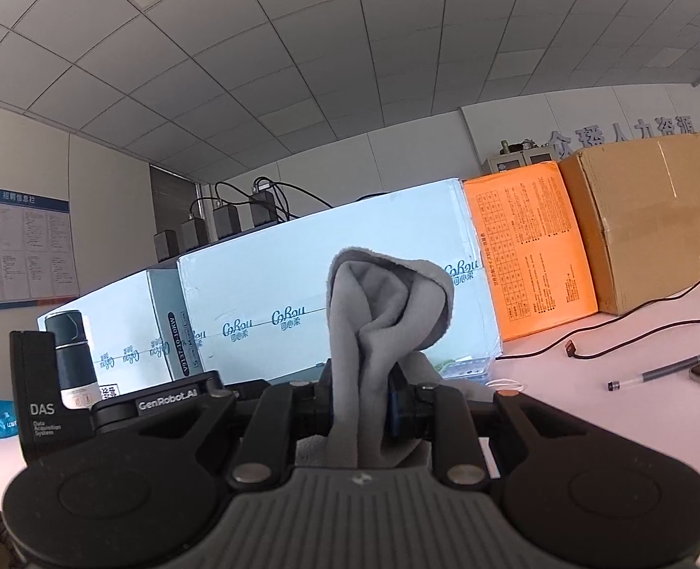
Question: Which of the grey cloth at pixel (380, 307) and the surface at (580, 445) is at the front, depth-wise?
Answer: the surface at (580, 445)

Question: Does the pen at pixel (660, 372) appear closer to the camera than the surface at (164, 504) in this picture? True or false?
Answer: false

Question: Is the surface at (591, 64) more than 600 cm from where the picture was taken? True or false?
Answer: false

